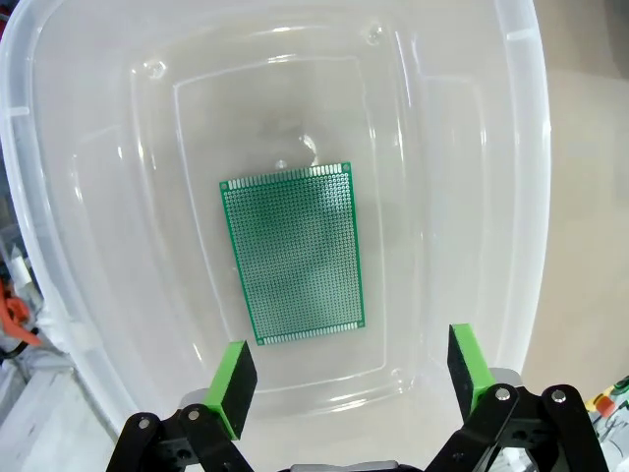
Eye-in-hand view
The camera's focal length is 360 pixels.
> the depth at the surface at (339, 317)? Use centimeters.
25
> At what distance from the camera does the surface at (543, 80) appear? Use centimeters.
11
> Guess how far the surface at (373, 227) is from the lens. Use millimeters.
233
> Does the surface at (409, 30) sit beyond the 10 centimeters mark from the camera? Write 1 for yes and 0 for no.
1
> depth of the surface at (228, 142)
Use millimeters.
203
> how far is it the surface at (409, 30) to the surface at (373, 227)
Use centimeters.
13
